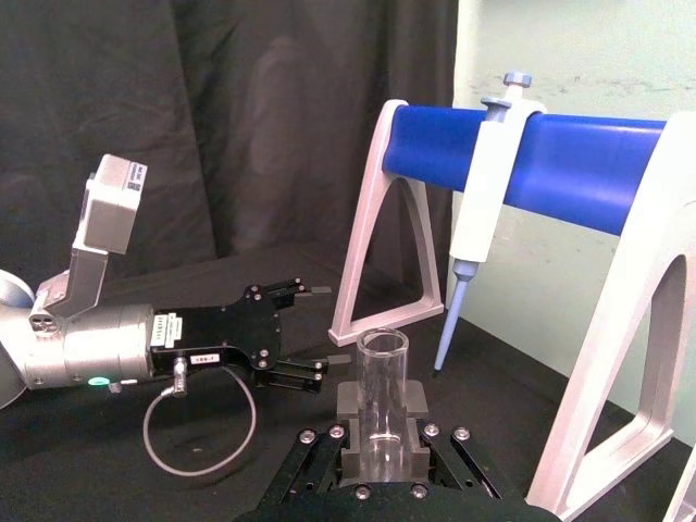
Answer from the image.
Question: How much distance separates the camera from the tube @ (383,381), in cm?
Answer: 14.0 centimetres

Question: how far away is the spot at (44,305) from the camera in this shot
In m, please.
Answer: 0.271 metres

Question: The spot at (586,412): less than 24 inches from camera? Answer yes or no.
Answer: Yes

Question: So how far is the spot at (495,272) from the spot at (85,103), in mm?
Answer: 774 millimetres

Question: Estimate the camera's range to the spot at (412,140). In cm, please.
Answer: 41.8 centimetres

